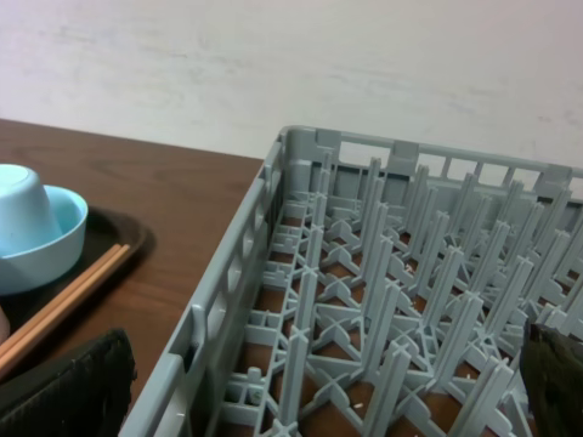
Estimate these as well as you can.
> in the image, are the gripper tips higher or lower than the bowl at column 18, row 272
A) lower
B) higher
A
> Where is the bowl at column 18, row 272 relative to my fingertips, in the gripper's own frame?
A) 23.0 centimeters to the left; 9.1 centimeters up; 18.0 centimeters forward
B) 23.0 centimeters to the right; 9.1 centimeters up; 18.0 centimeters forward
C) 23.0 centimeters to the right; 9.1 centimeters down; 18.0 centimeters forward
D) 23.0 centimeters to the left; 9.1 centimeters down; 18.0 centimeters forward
D
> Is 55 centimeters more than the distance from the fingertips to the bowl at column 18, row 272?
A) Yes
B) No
A
